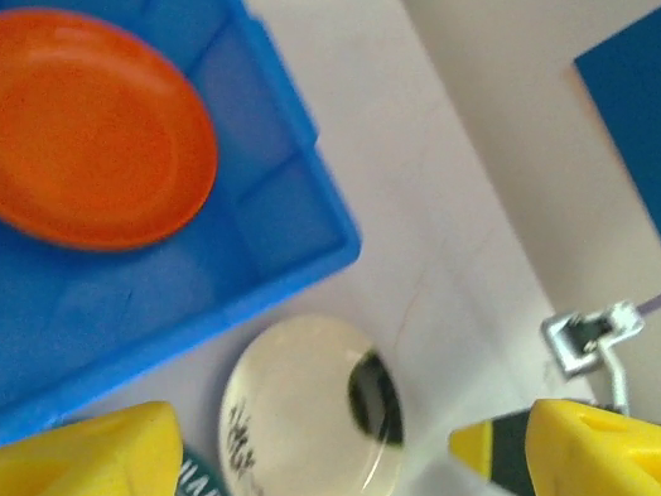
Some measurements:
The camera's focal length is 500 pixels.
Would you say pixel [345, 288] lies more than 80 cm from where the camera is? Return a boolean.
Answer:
False
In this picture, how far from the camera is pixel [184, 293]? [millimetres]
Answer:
321
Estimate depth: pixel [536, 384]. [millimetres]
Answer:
527
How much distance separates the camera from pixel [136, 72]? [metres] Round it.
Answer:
0.32
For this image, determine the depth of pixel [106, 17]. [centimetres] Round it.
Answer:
34
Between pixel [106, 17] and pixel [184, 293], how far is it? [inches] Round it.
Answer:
8
